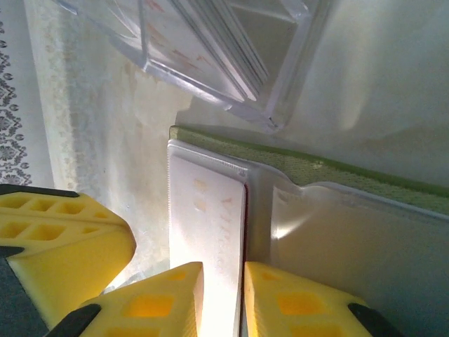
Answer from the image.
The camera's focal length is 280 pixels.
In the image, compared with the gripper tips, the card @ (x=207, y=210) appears higher.
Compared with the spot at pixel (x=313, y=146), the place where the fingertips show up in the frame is lower.
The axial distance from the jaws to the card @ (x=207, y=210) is 4 centimeters.
